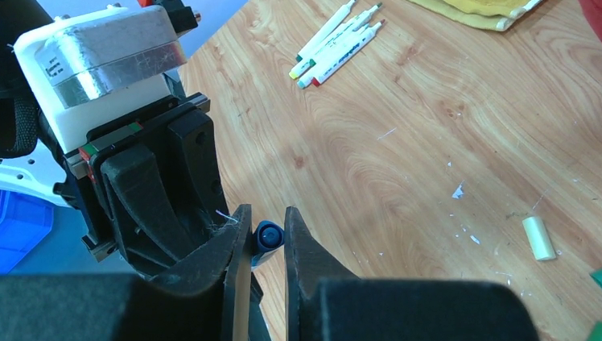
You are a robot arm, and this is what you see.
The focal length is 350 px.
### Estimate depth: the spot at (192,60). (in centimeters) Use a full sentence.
The distance between the lens and the spot at (192,60) is 58.6 centimeters.

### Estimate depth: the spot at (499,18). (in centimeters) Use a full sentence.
The distance between the lens and the spot at (499,18) is 32.8 centimeters.

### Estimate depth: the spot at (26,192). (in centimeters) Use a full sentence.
The distance between the lens and the spot at (26,192) is 35.1 centimeters.

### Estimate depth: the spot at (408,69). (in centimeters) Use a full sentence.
The distance between the lens and the spot at (408,69) is 36.6 centimeters.

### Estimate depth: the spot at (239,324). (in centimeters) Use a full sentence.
The distance between the lens and the spot at (239,324) is 8.8 centimeters.

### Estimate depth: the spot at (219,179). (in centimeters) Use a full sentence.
The distance between the lens and the spot at (219,179) is 19.9 centimeters.

